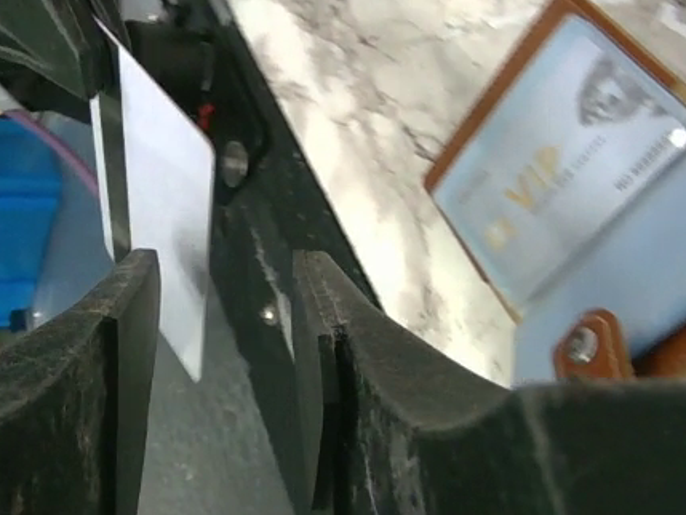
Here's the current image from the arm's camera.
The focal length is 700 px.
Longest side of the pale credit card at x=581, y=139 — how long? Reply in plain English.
Looks like 9 cm.
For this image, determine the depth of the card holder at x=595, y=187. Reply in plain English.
Its depth is about 23 cm.
